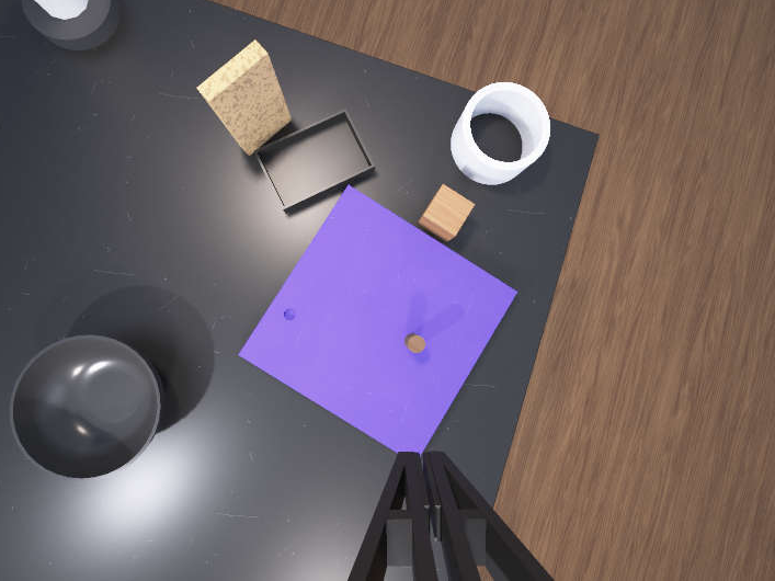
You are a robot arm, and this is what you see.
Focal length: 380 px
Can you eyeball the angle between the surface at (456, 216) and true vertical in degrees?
roughly 90°

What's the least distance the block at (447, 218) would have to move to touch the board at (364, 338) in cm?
roughly 0.8 centimetres

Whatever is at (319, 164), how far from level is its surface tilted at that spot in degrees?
roughly 0°

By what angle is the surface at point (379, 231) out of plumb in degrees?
roughly 90°

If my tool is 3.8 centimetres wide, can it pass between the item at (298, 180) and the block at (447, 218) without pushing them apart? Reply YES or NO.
YES

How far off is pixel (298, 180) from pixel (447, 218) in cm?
roughly 16.9 centimetres

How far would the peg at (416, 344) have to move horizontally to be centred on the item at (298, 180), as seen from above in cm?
roughly 22.2 centimetres

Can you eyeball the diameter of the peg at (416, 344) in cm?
roughly 1.7 centimetres

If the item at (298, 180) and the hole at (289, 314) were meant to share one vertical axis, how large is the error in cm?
roughly 16.8 centimetres

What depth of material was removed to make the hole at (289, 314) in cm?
roughly 0.5 centimetres

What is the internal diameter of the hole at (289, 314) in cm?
roughly 1.3 centimetres

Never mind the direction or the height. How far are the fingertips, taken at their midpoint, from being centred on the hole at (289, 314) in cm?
roughly 9.3 centimetres

